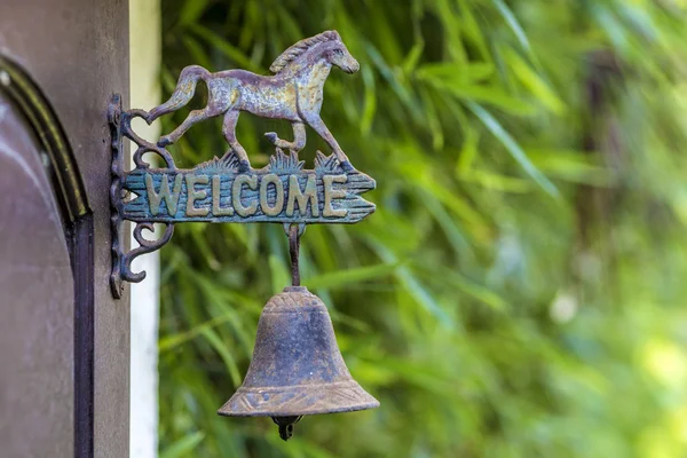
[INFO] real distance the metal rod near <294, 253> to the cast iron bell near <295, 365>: 84 mm.
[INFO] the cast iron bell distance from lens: 1211 mm.
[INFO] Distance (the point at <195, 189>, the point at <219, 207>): 22 mm.
